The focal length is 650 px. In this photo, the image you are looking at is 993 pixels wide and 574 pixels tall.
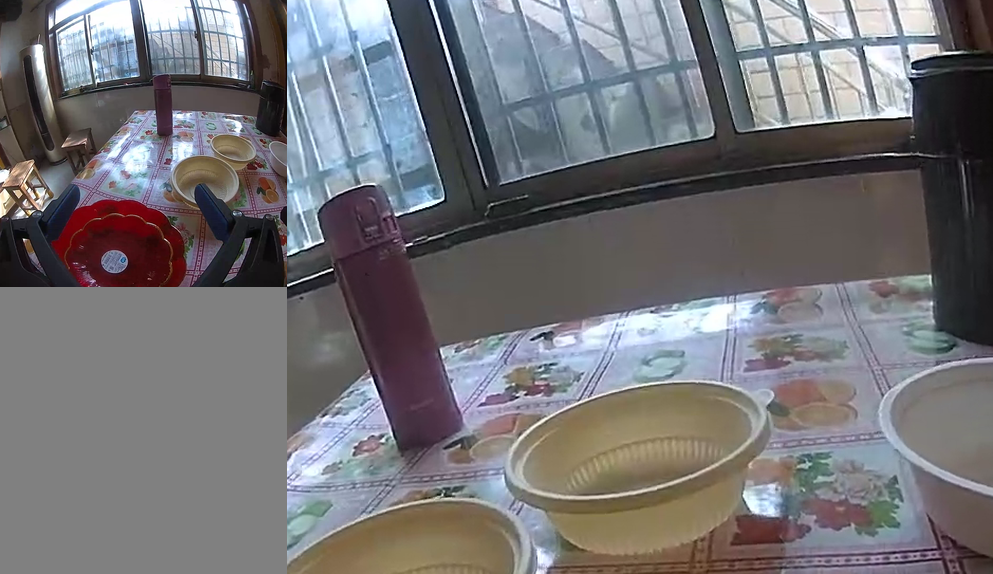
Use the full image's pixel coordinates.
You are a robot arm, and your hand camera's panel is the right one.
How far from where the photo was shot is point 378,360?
50.5 cm

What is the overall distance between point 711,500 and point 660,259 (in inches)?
43.45

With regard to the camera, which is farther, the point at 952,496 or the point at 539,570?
the point at 539,570

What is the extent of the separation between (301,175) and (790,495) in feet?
5.48

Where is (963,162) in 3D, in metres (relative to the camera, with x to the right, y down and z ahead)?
(0.270, -0.121, 0.496)

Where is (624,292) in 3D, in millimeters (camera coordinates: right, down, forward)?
(-33, 14, 1410)

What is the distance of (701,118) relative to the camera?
1.56 metres

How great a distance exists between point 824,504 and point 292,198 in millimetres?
1714

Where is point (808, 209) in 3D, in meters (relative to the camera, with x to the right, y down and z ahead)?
(0.349, -0.173, 1.328)

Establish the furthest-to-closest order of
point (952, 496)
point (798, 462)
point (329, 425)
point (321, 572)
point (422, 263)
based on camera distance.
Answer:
point (422, 263) → point (329, 425) → point (798, 462) → point (321, 572) → point (952, 496)

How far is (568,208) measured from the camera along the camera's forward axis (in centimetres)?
138.9

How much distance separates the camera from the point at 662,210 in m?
1.37

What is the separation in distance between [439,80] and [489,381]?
108.6 centimetres

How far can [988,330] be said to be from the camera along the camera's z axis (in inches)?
19.97

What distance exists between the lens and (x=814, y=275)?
1.35m

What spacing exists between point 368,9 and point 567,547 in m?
1.58

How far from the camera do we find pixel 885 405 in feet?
1.02

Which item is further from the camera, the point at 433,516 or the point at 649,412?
the point at 649,412

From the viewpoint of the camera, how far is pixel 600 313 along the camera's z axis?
4.666ft

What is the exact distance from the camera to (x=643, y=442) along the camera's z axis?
0.40 metres

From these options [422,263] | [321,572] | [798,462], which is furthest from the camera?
[422,263]

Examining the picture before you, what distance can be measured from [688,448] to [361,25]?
154.1 centimetres

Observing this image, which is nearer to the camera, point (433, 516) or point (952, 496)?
point (952, 496)
